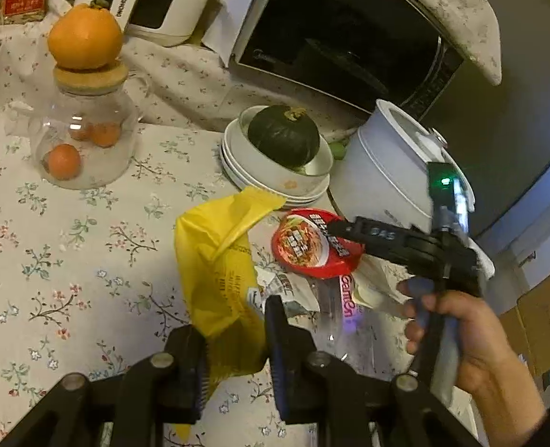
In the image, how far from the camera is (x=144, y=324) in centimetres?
23.0

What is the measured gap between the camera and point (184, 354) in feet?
0.27

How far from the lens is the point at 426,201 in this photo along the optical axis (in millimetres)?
381

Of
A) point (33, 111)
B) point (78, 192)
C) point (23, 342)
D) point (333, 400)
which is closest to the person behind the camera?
point (333, 400)

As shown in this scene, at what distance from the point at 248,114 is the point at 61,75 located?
0.25 meters

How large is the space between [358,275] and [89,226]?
290mm

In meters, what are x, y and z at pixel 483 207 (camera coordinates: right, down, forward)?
(0.523, -0.044, 0.593)

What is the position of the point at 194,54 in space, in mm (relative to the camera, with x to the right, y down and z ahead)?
(-125, -282, 415)

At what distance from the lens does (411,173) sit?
1.214 ft

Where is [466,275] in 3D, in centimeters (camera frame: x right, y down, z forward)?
(15.3, 3.9, 19.3)

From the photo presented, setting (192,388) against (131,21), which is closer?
(192,388)

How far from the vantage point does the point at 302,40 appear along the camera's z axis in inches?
15.03

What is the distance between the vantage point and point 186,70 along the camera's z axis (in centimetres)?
40.7

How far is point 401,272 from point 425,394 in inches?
17.94

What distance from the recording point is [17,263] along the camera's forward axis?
0.19 metres

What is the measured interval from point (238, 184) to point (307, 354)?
324mm

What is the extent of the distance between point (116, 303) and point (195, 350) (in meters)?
0.19

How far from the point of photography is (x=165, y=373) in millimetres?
70

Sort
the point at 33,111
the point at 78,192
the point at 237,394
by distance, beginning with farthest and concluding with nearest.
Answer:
the point at 33,111 > the point at 78,192 > the point at 237,394

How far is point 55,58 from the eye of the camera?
18.7cm

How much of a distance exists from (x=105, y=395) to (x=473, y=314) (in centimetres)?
24.5

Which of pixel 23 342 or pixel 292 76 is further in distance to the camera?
pixel 292 76

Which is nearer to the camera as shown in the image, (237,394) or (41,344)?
(41,344)
